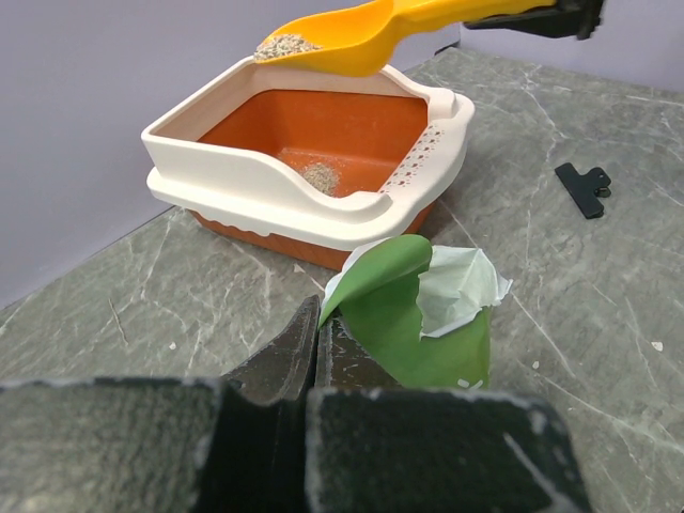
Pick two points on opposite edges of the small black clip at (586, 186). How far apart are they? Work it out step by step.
Real size ≈ 4.9 cm
Opposite edges: (571, 197), (605, 174)
Apparent size = √((605 - 571)² + (197 - 174)²) = 41 px
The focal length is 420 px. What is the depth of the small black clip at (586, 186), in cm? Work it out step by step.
Depth = focal length · real size / apparent size = 420 · 4.9 / 41 = 50.2 cm
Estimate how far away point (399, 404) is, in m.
0.03
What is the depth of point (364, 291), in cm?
14.4
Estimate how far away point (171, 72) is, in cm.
61.8
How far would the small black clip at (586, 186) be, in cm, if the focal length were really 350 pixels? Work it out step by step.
Depth = focal length · real size / apparent size = 350 · 4.9 / 41 = 41.8 cm
